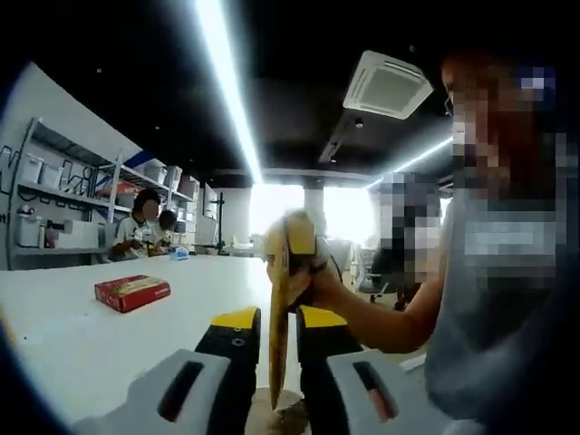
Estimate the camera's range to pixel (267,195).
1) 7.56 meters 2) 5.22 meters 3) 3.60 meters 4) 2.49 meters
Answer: 2
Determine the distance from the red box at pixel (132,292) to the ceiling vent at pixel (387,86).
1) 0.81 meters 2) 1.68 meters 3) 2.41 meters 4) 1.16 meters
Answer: 3
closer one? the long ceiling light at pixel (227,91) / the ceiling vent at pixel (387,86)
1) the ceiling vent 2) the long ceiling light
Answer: 1
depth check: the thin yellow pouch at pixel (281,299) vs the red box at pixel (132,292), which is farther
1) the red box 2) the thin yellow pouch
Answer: 1
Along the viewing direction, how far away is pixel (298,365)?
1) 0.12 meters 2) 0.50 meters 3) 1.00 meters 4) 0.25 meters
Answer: 4
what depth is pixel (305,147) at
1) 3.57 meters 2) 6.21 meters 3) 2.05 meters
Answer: 1
